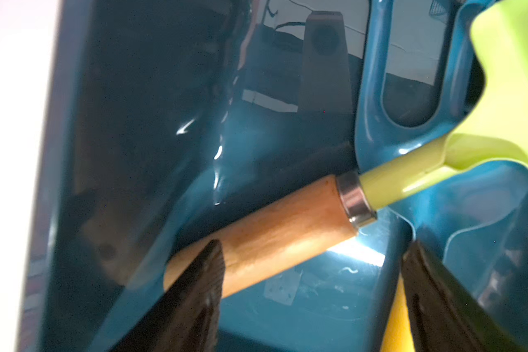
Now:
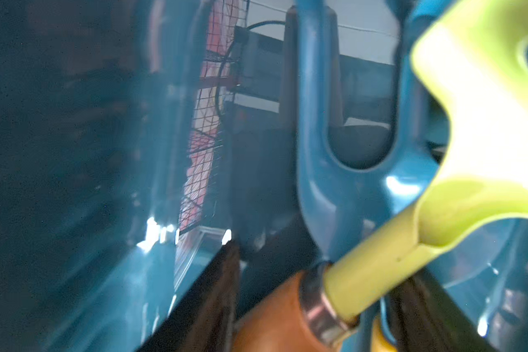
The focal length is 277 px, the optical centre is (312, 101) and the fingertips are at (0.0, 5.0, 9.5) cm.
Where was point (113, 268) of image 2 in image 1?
[198, 175]
